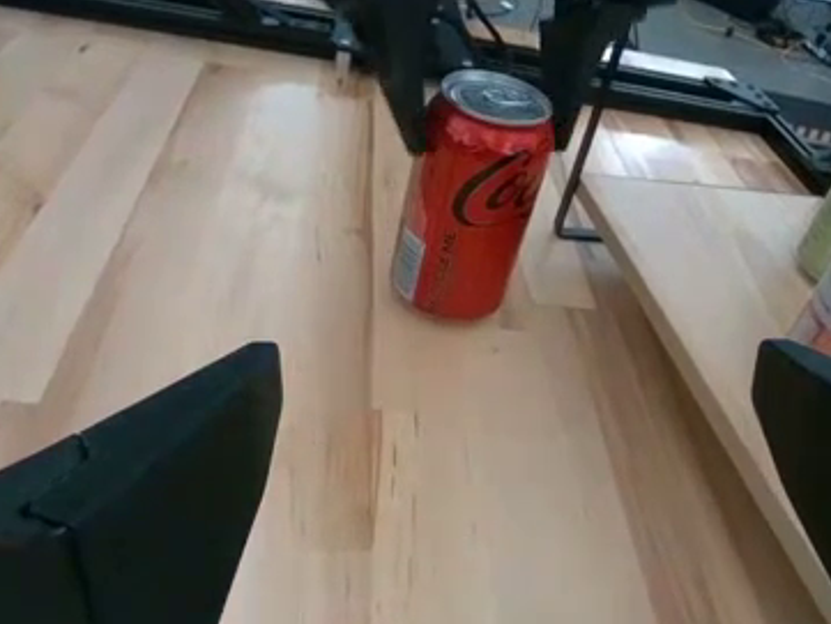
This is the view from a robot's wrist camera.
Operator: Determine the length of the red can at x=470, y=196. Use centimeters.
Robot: About 13.1 centimeters
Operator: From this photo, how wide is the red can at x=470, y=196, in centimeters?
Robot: About 6.2 centimeters
